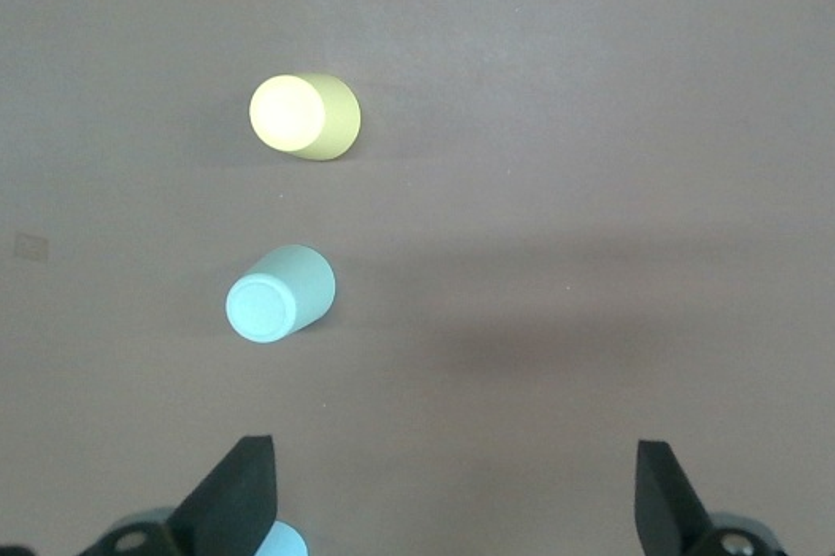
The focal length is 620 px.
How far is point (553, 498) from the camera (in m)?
0.590
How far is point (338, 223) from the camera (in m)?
0.553
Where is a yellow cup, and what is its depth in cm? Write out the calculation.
Location: (305, 113)
Opposite edges: (304, 73), (304, 158)
Apparent span = 158 - 73 = 85 px
True span ≈ 6.3 cm
Distance from the camera = focal length * true span / apparent span = 620 * 6.3 / 85 = 46.0 cm
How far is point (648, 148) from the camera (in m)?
0.541
